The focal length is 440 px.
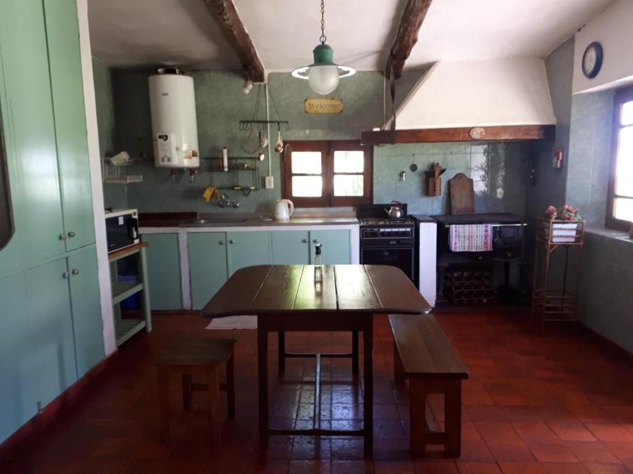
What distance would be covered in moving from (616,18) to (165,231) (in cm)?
417

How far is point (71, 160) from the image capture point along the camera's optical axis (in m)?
2.76

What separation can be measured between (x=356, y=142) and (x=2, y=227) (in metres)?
3.45

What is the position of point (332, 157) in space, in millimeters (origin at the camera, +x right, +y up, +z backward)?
(181, 882, -4879)

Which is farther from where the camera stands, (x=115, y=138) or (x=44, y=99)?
(x=115, y=138)

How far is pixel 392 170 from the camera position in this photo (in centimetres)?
486

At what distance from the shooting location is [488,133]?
4105 mm

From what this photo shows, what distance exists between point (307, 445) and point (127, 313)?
2.68 m

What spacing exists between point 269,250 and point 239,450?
7.94 ft

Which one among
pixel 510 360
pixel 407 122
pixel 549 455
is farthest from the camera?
pixel 407 122

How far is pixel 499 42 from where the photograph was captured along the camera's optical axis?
3979 millimetres

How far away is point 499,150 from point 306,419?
363 cm

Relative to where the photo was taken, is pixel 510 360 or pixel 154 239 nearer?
pixel 510 360

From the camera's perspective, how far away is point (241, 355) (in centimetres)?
341

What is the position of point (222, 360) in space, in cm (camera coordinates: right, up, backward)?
(-48, -63, -226)

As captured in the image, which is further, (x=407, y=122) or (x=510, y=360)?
(x=407, y=122)

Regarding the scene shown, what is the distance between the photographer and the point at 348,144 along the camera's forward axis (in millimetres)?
4848

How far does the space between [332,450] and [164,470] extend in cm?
81

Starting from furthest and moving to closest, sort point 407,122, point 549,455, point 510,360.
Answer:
point 407,122 → point 510,360 → point 549,455

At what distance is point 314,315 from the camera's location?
2104 mm

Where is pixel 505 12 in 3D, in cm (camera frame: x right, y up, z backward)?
(145, 174, -341)

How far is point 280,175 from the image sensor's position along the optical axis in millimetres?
4902

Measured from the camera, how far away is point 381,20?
355cm
